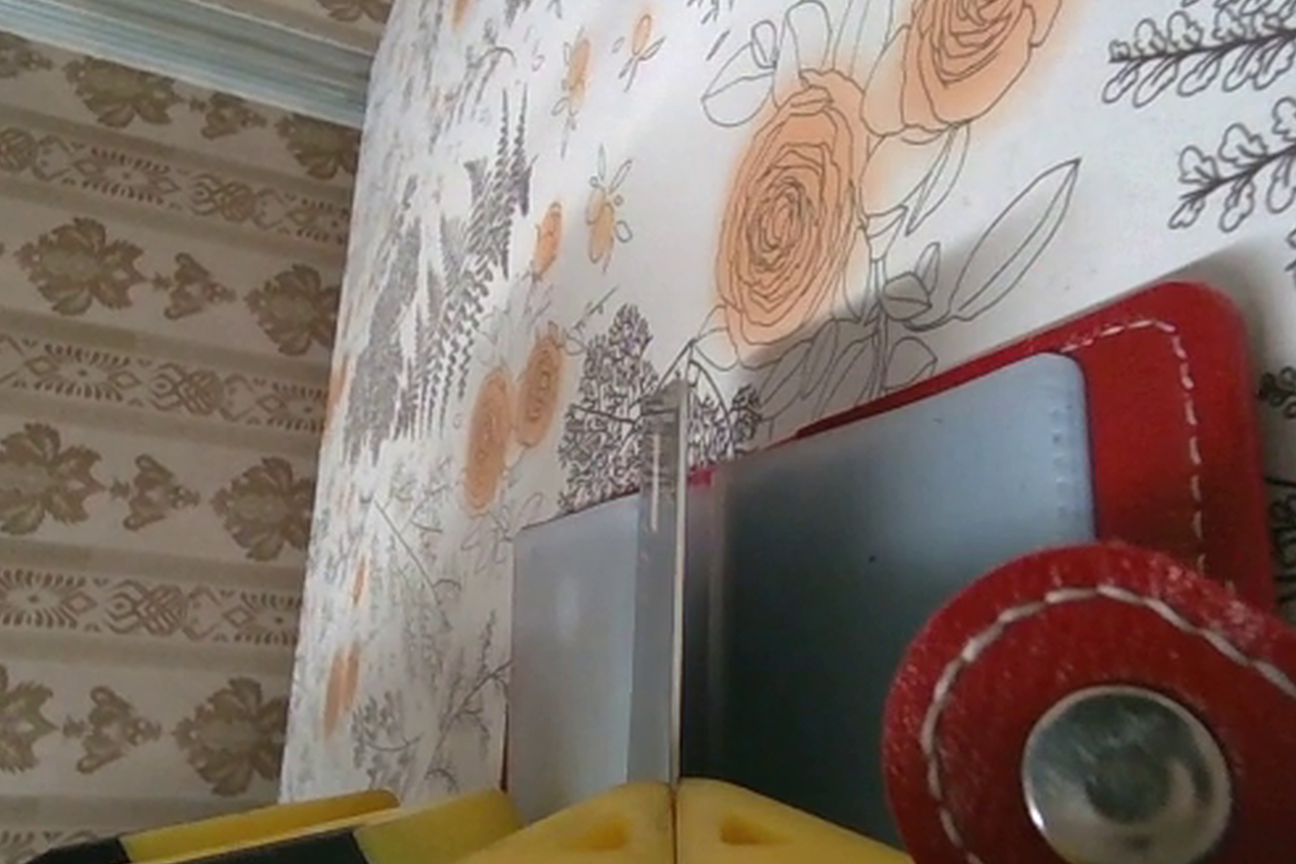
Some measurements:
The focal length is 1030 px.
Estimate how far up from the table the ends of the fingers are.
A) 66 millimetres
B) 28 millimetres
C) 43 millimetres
B
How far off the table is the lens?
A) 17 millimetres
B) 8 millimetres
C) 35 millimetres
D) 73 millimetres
D
